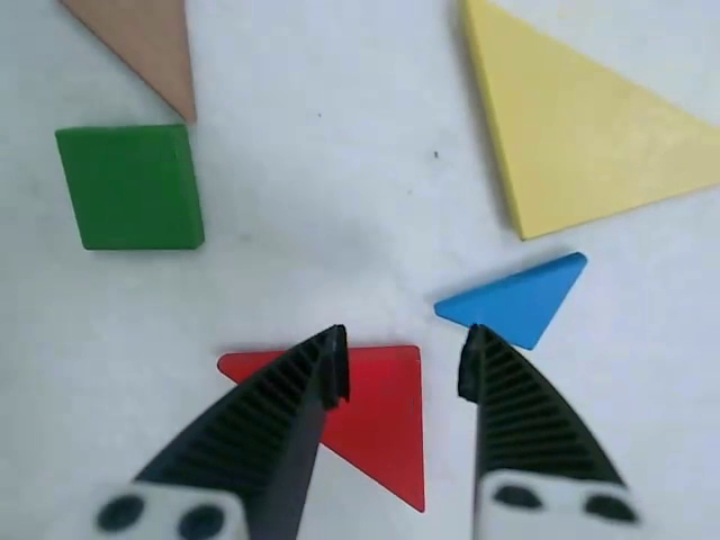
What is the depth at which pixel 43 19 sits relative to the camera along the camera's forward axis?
0.448 ft

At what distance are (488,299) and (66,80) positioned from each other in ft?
0.45

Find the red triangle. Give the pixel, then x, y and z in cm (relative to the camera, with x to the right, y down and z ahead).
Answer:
[378, 411], at (0.3, 4.8, 17.4)

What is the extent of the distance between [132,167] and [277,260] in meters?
0.05

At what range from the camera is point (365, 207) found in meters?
0.15

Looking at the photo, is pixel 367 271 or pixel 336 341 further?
pixel 367 271

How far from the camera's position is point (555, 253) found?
15.8cm

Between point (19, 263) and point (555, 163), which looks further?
point (19, 263)

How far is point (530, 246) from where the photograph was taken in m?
0.16

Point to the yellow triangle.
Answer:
(573, 135)

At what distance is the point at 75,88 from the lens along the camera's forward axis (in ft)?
0.47

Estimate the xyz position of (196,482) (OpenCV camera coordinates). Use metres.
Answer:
(-0.028, 0.034, 0.081)

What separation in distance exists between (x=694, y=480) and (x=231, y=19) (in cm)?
22.2

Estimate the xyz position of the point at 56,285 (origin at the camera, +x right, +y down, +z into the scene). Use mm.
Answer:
(-103, 5, 168)

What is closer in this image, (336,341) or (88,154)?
(336,341)

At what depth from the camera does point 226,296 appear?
0.17m

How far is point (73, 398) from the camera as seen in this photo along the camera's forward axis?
0.18 metres

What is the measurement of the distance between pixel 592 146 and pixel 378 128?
5.9 cm

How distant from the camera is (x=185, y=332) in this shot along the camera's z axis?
0.17 meters

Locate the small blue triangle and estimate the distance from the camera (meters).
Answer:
(512,302), 0.157 meters
